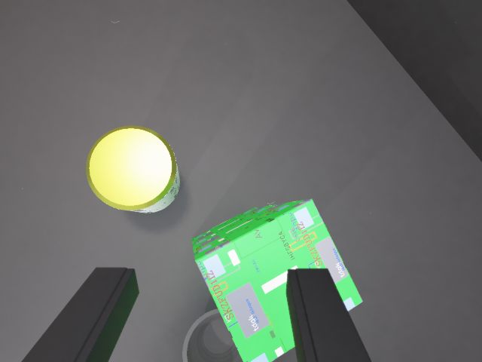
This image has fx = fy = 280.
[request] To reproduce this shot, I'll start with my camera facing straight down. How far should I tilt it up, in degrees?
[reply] 13 degrees
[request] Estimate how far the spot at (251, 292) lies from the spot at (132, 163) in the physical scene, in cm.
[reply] 14.6 centimetres
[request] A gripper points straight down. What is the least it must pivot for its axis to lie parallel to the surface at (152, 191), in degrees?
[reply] 90 degrees
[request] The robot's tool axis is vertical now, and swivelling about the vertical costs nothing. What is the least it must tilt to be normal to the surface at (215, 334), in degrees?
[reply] 0 degrees
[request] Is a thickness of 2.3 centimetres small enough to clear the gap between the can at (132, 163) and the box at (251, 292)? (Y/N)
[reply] Y
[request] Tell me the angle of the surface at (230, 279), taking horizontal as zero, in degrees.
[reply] 0 degrees
